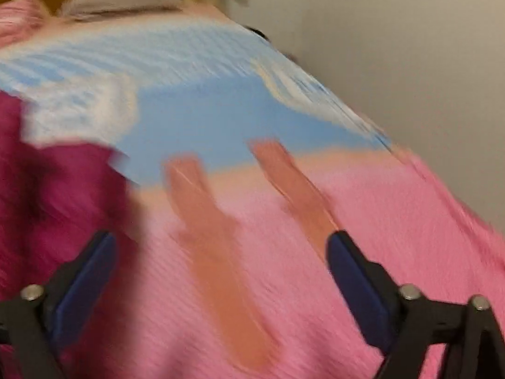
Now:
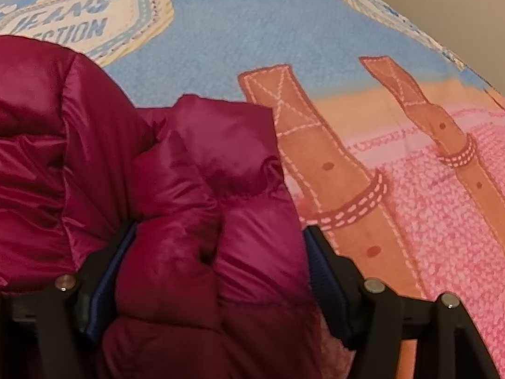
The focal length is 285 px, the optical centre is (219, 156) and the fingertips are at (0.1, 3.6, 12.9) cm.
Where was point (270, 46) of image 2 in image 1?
[193, 139]
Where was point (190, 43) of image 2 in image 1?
[143, 137]
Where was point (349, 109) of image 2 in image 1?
[227, 181]
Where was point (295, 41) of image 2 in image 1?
[212, 133]
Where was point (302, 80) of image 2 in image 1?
[205, 163]
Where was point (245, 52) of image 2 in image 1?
[176, 143]
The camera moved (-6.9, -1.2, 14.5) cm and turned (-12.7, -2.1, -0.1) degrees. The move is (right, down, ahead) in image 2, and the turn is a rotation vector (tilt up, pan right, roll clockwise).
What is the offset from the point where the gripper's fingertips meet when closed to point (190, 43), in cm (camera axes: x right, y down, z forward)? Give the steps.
Same point in image 1: (143, 137)
Lens distortion: small
With the camera's turn undone = (143, 137) rotated by (12.7, 2.1, 0.1) degrees = (151, 72)
Shift in x = 151 - 190 = -39 px
Pixels from centre = 151 - 219 = -68 px
Depth = (focal length * move right - pixels from centre * move ahead) / shift = (285 * (-6.9) - (-68) * 14.5) / (-39) = (-1966.5 - (-986)) / (-39) = -980.5 / (-39) = 25.1 cm
Right of the camera ~ -2.8 cm
Down from the camera ~ -10.6 cm
Offset = (right, down, depth) - fingertips = (-2.8, -10.6, 25.1) - (0.1, 3.6, 12.9) = (-2.9, -14.2, 12.2) cm
If I closed now, would that point be between the fingertips? no
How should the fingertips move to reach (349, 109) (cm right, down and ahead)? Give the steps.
Same point in image 1: (227, 181)
Lens distortion: too large to triangulate
Depth ~ 18.8 cm
Right of the camera ~ 9.3 cm
Down from the camera ~ -3.4 cm
Offset = (right, down, depth) - fingertips = (9.3, -3.4, 18.8) - (0.1, 3.6, 12.9) = (9.2, -7.0, 5.9) cm
If I closed now, would that point be between the fingertips? no
